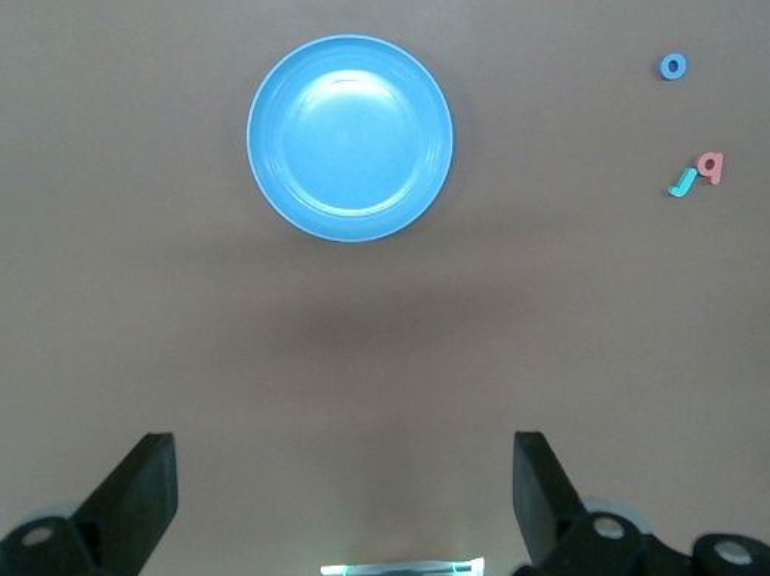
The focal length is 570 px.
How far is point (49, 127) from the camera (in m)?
0.564
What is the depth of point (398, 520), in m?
0.669
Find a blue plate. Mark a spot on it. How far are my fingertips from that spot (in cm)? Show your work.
Where the fingertips would meet: at (346, 444), depth ~ 16.4 cm
Blue plate: at (351, 139), depth ~ 56.6 cm
Forward = object depth - fingertip depth = 56.6 - 16.4 = 40.2 cm
Right of the fingertips ~ -2.1 cm
Down from the fingertips ~ -15.0 cm
Distance = sqrt(forward**2 + right**2 + down**2) = sqrt(40.2**2 + (-2.1)**2 + (-15.0)**2) = 43.0 cm
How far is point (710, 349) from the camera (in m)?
0.630
